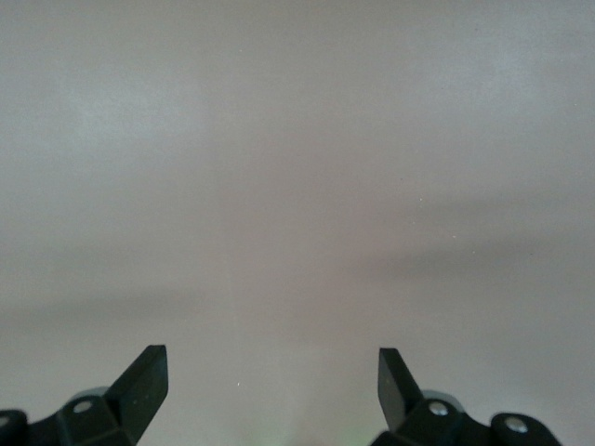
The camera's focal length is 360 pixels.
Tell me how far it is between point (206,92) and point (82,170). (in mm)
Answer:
220 mm.
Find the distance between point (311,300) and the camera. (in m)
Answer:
0.573 m.
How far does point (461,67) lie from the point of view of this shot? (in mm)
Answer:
495 mm.
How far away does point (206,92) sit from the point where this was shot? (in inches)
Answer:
19.8 in.
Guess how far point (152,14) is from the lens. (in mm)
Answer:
480 mm.
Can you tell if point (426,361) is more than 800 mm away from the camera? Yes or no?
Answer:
No.
